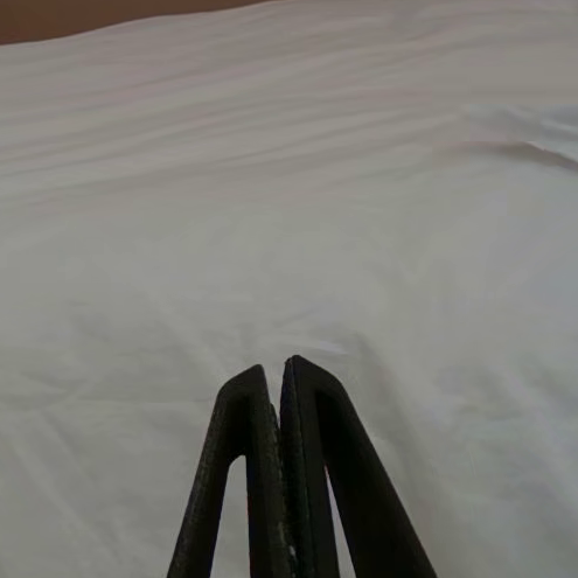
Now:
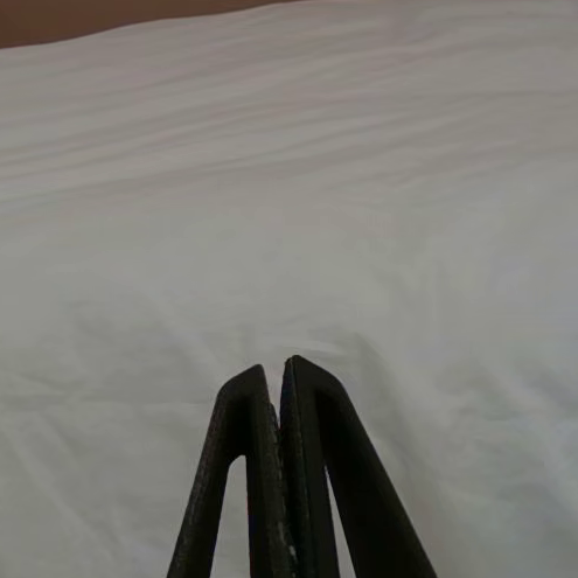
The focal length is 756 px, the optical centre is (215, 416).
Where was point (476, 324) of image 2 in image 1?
[477, 323]
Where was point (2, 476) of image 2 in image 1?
[2, 476]
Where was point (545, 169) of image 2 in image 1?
[546, 168]
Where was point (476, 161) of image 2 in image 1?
[477, 159]
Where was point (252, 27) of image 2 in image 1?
[251, 23]
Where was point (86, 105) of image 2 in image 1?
[85, 102]
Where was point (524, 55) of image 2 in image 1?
[524, 52]
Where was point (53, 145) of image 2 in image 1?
[51, 142]
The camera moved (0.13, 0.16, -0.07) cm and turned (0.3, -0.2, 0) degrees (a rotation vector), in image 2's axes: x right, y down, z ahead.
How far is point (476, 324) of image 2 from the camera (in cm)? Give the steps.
Same point in image 1: (477, 323)
Lens distortion: small
Corrected for the turn = (477, 323) rotated by (-0.3, 0.2, 0) degrees = (480, 327)
Disparity in x = 480 - 476 = 4 px, too small to triangulate
Depth by eye ~ 42.6 cm
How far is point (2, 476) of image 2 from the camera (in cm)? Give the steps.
Same point in image 1: (2, 476)
Lens distortion: small
Corrected for the turn = (2, 476) rotated by (-0.3, 0.2, 0) degrees = (5, 480)
Disparity in y = 480 - 476 = 4 px, too small to triangulate
Depth by eye ~ 45.8 cm
